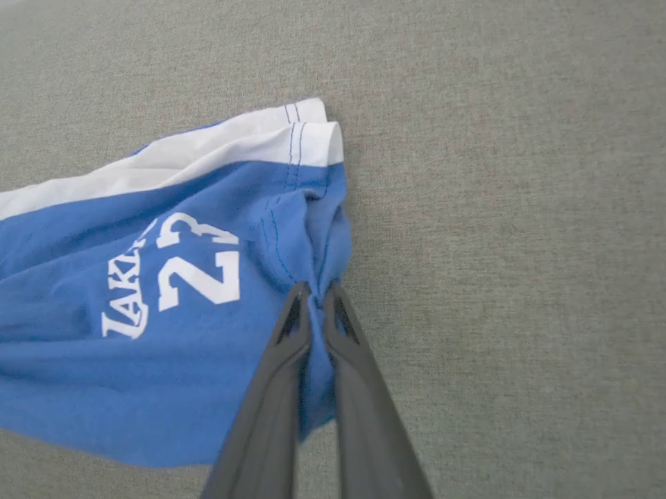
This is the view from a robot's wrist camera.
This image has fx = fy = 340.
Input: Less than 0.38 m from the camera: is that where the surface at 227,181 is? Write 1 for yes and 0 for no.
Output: 1
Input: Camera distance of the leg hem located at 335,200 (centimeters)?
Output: 14.8 cm.
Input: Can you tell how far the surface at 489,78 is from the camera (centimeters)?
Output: Around 18.0 cm.
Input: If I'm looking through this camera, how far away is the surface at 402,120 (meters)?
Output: It's about 0.179 m away.
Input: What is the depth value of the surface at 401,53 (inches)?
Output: Its depth is about 7.7 in.
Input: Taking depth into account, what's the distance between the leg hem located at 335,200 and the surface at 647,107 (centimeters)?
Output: 15.2 cm or so.
